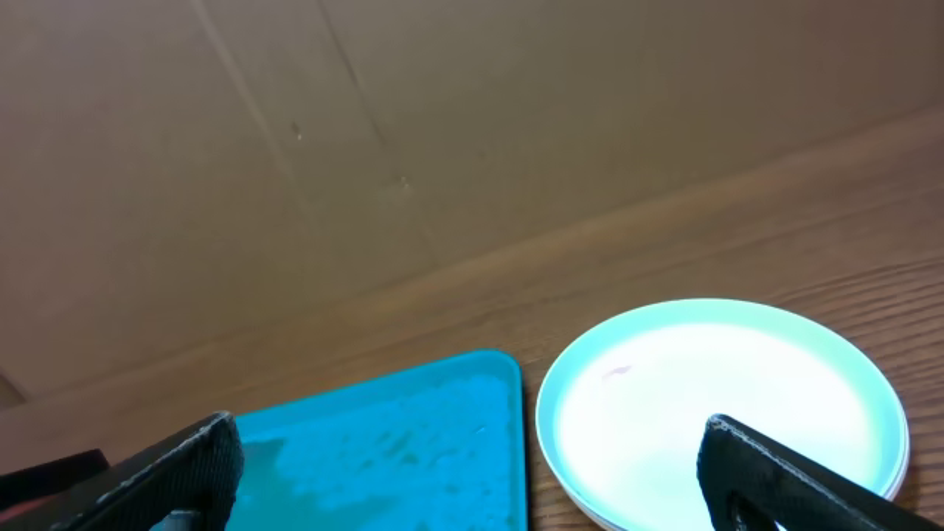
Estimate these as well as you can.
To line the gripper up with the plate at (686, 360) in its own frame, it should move 0.15 m right and 0.13 m down.
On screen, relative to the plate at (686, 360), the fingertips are lower.
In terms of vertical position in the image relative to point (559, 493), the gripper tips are further up.
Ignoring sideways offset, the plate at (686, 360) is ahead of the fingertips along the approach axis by 0.20 m.
